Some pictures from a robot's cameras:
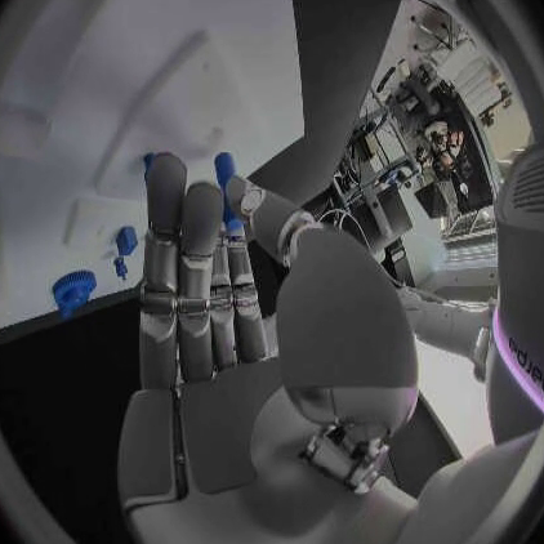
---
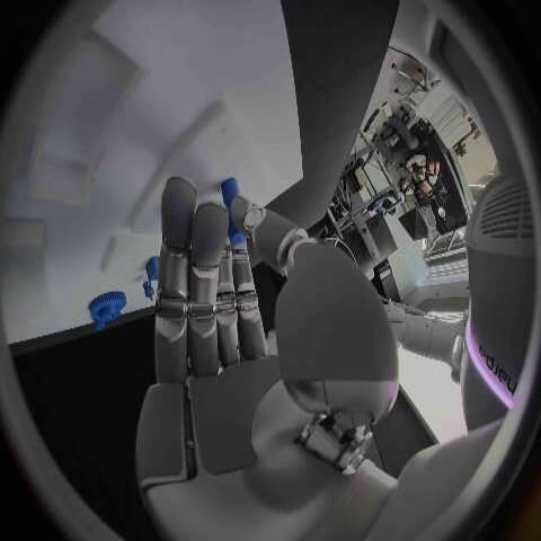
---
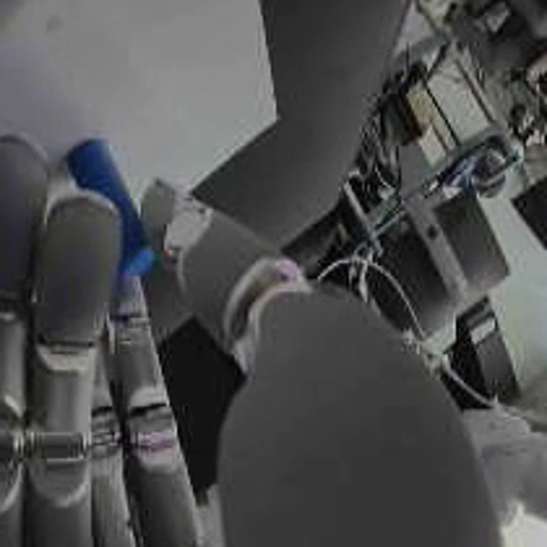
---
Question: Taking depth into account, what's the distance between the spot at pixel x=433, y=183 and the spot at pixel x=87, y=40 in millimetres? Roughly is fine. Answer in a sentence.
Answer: A straight line from the spot at pixel x=433, y=183 to the spot at pixel x=87, y=40 would be 1299 mm long.

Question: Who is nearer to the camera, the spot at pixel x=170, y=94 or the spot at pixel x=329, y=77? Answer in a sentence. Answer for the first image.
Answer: Between the spot at pixel x=170, y=94 and the spot at pixel x=329, y=77, the one that comes first in depth is the spot at pixel x=170, y=94.

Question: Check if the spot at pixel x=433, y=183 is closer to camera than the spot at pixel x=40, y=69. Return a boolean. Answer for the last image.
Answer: False

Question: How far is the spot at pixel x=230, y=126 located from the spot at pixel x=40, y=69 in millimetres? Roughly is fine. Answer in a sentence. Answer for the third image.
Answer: As the crow flies, the spot at pixel x=230, y=126 to the spot at pixel x=40, y=69 is 110 mm.

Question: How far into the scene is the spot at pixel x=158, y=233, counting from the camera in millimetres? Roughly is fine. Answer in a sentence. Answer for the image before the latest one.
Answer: The estimated depth of the spot at pixel x=158, y=233 from the camera is 128 mm.

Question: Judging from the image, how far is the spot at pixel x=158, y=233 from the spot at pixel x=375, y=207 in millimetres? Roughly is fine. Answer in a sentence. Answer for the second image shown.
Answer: Going straight from the spot at pixel x=158, y=233 to the spot at pixel x=375, y=207 covers 1535 mm.

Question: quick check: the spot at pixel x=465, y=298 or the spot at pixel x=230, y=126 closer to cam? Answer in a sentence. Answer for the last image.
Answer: Between the spot at pixel x=465, y=298 and the spot at pixel x=230, y=126, the one that comes first in depth is the spot at pixel x=230, y=126.

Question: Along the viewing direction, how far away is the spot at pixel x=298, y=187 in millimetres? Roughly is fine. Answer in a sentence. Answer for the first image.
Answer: The spot at pixel x=298, y=187 has a depth from the camera of 373 mm.

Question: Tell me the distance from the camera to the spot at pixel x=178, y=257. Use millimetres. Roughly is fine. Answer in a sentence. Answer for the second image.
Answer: The distance from the camera to the spot at pixel x=178, y=257 is 72 mm.

